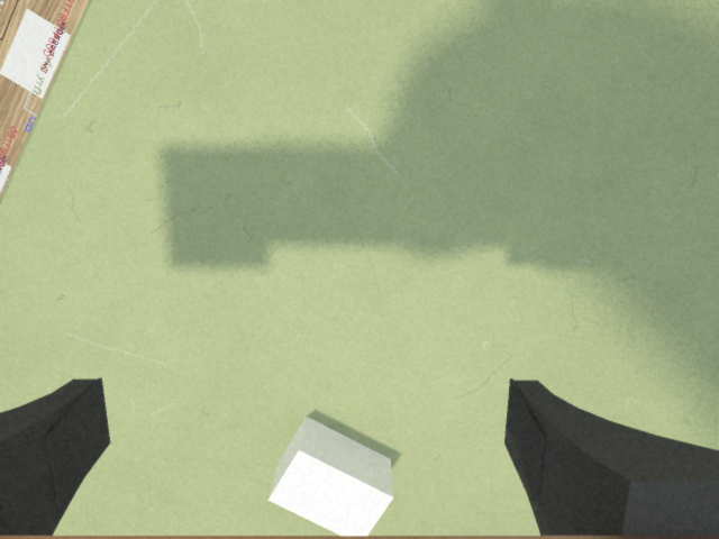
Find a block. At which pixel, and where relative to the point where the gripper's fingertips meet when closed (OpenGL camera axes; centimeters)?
(333,481), offset (0.2, -4.5, -8.0)

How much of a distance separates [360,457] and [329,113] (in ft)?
0.416

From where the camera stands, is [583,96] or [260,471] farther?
[260,471]

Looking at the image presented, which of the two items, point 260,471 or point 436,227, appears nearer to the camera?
point 436,227

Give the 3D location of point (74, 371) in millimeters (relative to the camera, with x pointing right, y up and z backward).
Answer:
(-109, -39, -215)

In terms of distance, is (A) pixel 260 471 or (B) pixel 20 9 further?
(B) pixel 20 9

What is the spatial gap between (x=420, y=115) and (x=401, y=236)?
4.2cm

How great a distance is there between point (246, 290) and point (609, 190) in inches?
5.25

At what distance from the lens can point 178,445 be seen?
223mm

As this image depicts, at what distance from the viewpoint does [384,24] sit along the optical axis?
18.1 cm

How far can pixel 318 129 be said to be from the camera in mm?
190

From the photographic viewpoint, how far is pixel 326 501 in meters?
0.201

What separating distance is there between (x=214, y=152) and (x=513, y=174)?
10.4cm

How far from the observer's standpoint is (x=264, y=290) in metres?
0.205

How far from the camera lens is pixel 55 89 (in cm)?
18.7

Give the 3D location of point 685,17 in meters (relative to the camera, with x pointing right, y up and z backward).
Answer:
(0.105, 0.081, -0.179)

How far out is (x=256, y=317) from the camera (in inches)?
8.19

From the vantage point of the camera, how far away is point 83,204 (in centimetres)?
19.8
